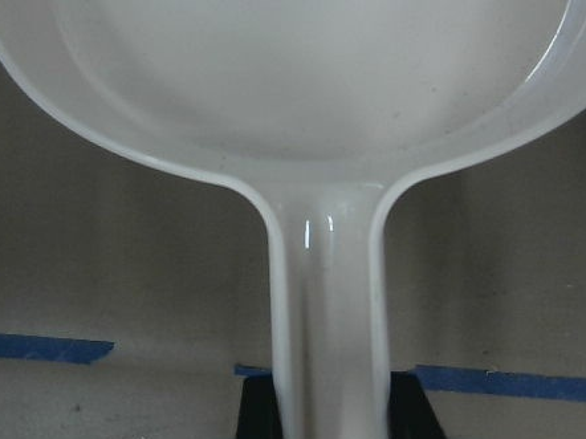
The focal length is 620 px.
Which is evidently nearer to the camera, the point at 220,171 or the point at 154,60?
the point at 220,171

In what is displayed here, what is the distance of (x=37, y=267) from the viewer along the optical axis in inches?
9.86

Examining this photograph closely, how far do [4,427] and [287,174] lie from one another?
17.1cm

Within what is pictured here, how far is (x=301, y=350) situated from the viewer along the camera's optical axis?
157 mm

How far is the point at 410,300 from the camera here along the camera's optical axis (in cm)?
24.9

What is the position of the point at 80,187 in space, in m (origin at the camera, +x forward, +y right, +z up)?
(0.248, -0.086, 0.013)

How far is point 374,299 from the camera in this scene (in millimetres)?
156

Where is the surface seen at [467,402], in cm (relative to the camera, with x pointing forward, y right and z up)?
(25.2, 7.0, -7.3)

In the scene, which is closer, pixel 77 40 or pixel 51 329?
pixel 77 40

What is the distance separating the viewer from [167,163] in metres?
0.175

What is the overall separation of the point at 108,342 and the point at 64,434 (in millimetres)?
42

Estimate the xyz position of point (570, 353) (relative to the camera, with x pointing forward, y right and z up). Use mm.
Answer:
(250, 111, -53)

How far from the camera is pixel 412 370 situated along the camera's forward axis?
251 millimetres

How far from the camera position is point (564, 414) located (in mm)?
252

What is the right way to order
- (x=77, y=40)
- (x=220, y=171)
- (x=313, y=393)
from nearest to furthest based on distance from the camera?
(x=313, y=393) → (x=220, y=171) → (x=77, y=40)

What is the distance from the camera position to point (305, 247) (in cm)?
16.3

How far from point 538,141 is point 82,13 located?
18.0 cm

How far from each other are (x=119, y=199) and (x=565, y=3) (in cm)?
17.9

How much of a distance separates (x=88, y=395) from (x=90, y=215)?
74 millimetres

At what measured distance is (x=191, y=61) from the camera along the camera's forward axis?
21.8 cm

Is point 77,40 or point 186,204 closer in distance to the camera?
point 77,40

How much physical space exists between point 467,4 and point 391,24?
0.027 m

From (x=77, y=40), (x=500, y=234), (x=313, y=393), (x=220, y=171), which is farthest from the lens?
(x=500, y=234)
